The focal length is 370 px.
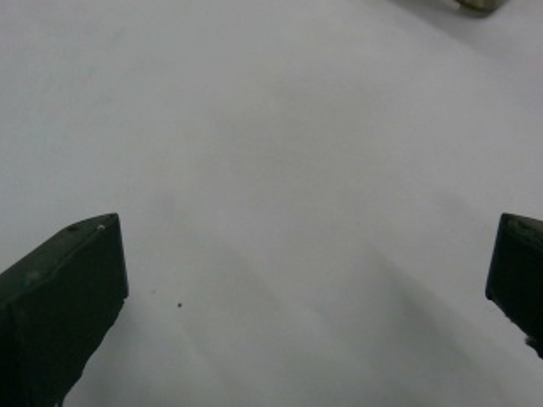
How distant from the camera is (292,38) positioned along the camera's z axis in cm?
16.6

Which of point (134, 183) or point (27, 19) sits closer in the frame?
point (134, 183)

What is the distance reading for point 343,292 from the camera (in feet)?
0.386

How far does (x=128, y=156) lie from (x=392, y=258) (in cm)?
10.1

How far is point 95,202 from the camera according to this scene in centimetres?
12.8

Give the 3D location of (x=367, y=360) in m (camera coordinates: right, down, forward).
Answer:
(0.029, 0.047, 0.109)

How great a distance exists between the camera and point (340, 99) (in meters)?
0.151

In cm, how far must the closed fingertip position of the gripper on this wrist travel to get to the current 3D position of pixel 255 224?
2.0

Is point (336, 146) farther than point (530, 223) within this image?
Yes

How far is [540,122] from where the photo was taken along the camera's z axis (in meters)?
0.150

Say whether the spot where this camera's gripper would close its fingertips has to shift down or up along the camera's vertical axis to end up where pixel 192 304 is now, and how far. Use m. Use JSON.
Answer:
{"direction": "down", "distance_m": 0.025}

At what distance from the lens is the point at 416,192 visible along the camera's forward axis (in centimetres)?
13.4

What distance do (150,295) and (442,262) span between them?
96 millimetres

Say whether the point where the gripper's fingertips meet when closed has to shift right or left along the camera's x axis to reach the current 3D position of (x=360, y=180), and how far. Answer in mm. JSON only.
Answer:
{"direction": "right", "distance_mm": 24}

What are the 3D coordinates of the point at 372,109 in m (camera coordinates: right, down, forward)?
(0.041, -0.038, 0.150)

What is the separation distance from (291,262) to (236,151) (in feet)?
0.153

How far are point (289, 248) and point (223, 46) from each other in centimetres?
9.7

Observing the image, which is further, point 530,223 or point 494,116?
point 494,116

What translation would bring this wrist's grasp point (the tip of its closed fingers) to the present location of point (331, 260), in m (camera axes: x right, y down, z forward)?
(0.011, 0.012, 0.010)

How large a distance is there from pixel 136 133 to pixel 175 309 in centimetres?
6.9

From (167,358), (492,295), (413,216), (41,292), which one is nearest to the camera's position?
(41,292)

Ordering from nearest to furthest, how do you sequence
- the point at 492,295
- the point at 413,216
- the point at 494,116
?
the point at 492,295, the point at 413,216, the point at 494,116

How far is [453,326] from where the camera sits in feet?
0.375

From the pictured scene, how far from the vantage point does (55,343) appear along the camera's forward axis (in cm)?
6.4

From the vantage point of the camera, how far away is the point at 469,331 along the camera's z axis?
114mm

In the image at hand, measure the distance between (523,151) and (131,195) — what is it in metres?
0.150

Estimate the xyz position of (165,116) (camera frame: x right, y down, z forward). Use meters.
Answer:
(-0.042, -0.034, 0.145)
